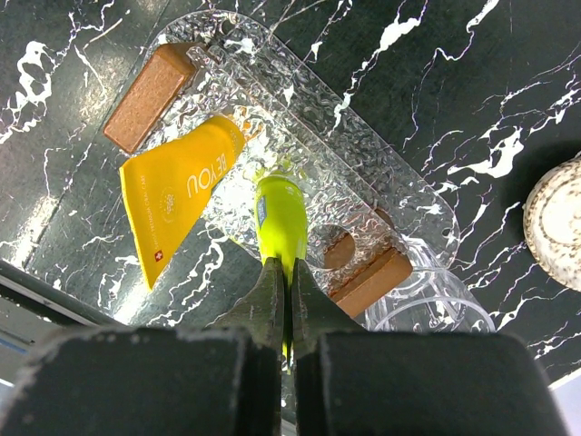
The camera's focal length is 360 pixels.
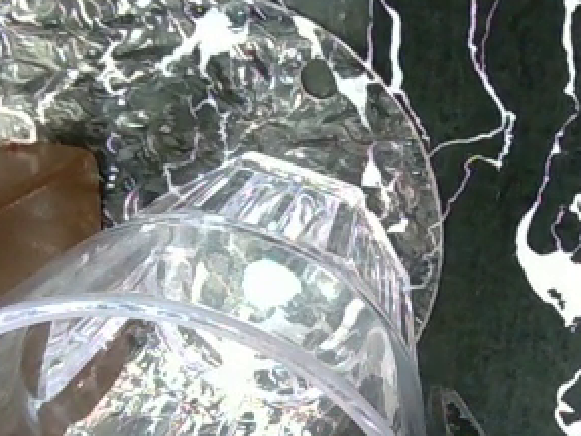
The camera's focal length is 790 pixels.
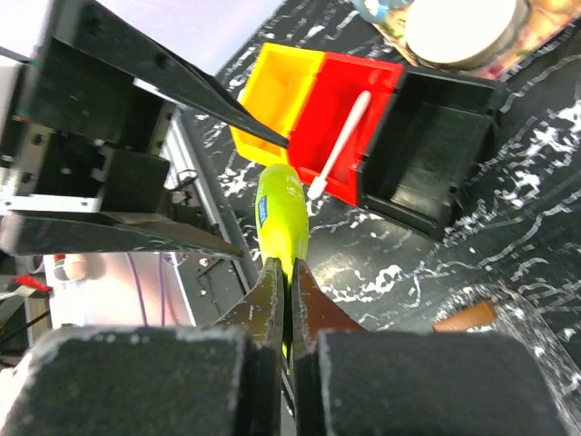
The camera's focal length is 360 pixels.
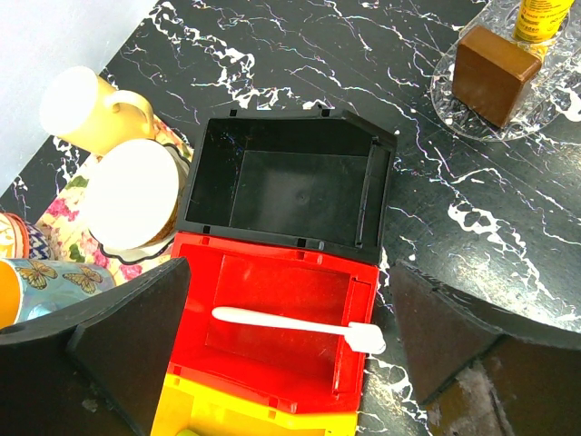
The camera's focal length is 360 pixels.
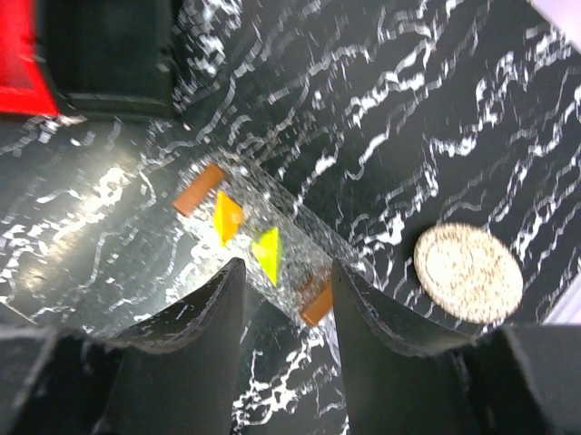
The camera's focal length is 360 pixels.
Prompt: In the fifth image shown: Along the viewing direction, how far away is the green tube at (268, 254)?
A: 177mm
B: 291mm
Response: B

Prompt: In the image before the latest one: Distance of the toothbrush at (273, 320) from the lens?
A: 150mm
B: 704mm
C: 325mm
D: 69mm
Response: C

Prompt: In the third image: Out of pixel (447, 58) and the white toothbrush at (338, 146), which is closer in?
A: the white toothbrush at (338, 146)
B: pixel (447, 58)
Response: B

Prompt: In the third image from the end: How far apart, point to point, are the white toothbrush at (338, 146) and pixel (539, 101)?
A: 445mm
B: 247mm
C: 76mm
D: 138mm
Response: B

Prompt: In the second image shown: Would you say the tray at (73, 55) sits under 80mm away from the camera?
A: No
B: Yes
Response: A

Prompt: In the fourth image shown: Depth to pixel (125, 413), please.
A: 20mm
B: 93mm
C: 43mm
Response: B

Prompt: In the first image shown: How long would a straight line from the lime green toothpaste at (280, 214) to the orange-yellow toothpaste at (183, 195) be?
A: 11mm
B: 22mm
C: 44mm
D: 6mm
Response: C

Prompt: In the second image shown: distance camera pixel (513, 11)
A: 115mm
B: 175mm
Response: B

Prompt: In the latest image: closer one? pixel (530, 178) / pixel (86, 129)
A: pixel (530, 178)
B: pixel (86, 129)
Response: B

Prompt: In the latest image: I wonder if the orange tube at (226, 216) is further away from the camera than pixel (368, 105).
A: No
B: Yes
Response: A

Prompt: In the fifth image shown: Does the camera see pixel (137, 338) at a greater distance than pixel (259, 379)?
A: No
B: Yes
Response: A

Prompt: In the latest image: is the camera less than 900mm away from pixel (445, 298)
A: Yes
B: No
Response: A

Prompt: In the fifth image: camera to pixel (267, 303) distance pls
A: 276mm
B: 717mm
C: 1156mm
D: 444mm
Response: D

